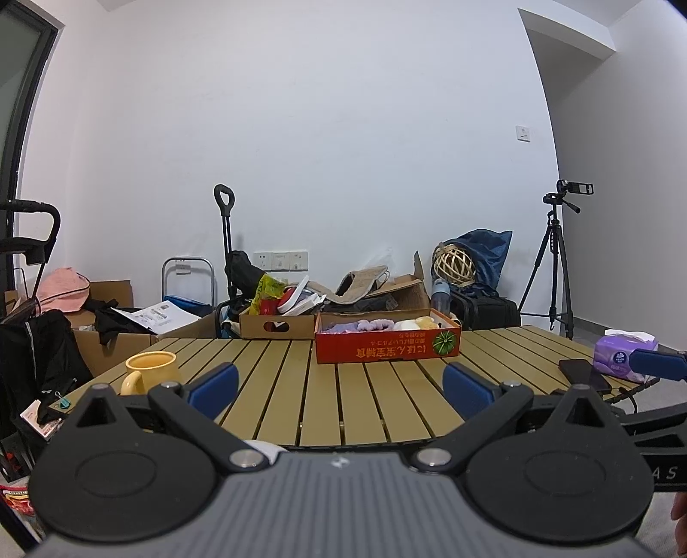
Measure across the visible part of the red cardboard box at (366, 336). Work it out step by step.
True size ~ 32.9 cm
Edge pixels: (315, 339), (460, 332)
Size in pixels = sqrt((460 - 315)**2 + (339 - 332)**2) = 145 px
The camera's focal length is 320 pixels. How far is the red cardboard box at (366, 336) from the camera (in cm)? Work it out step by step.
Distance from the camera = focal length * true size / size in pixels = 320 * 32.9 / 145 = 72.6 cm
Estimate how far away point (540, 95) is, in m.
1.40
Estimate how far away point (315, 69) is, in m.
1.39
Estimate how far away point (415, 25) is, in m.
1.36
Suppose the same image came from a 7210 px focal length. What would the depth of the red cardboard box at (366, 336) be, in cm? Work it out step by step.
Distance from the camera = focal length * true size / size in pixels = 7210 * 32.9 / 145 = 1635.9 cm
